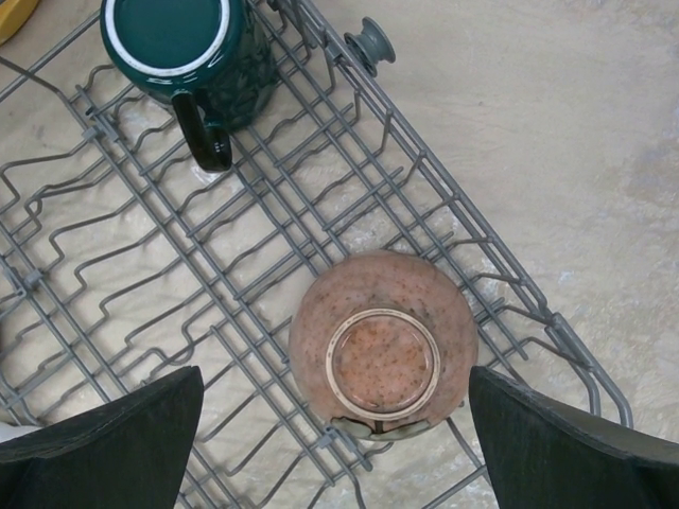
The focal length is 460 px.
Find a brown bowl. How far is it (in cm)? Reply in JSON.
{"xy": [384, 339], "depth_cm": 26.7}
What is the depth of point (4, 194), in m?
0.361
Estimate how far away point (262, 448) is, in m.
0.349
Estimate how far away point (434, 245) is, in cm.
33.3
